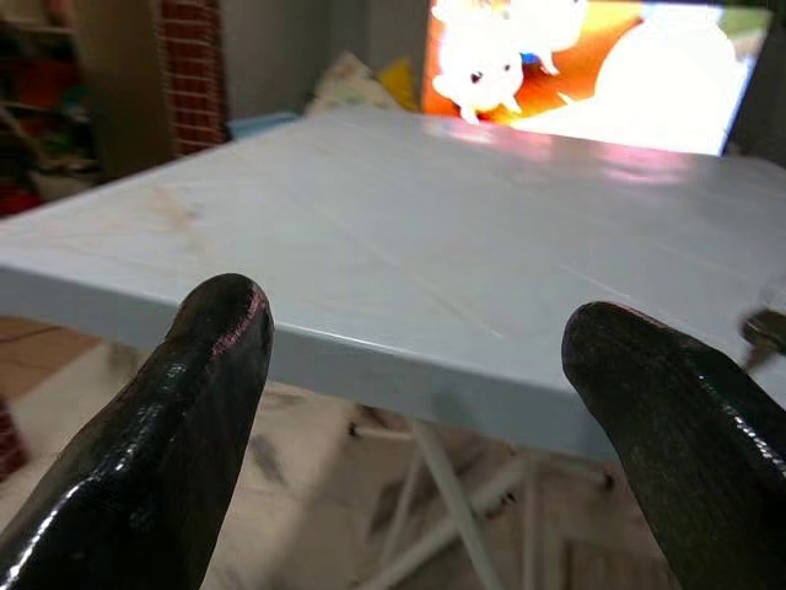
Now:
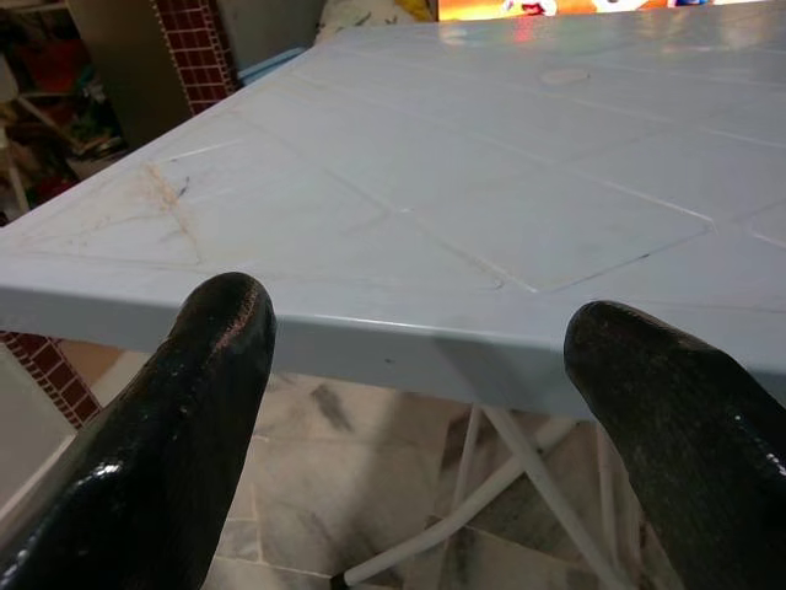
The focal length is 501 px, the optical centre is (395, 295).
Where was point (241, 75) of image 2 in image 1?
[229, 125]
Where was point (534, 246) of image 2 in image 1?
[504, 304]
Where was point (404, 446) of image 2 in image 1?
[335, 506]
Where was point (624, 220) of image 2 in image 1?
[576, 295]
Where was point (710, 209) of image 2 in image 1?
[642, 297]
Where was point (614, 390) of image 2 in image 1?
on the gripper
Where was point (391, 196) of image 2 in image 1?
[384, 248]
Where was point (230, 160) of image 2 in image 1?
[236, 196]
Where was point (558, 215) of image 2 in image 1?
[524, 284]
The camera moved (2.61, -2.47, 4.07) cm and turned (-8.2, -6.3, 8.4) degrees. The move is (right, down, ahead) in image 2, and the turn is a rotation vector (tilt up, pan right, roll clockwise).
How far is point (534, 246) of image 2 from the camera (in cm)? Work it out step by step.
In image 1: (504, 304)
Lens distortion: small
With the camera's turn undone = (504, 304) rotated by (8.2, 6.3, -8.4) degrees = (559, 210)
Disparity in y = 210 - 246 = -36 px
Pixels from centre = 210 - 295 = -85 px
Depth = (focal length * move down - pixels from centre * move ahead) / disparity = (501 * (-2.47) - (-85) * 4.07) / (-36) = (-1237.47 - (-345.95)) / (-36) = -891.52 / (-36) = 24.8 cm
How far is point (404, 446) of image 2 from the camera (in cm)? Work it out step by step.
In image 1: (335, 506)
Lens distortion: small
With the camera's turn undone = (335, 506) rotated by (8.2, 6.3, -8.4) degrees = (417, 428)
Disparity in y = 428 - 446 = -18 px
Pixels from centre = 428 - 295 = 133 px
Depth = (focal length * move down - pixels from centre * move ahead) / disparity = (501 * (-2.47) - 133 * 4.07) / (-18) = (-1237.47 - 541.31) / (-18) = -1778.78 / (-18) = 98.8 cm
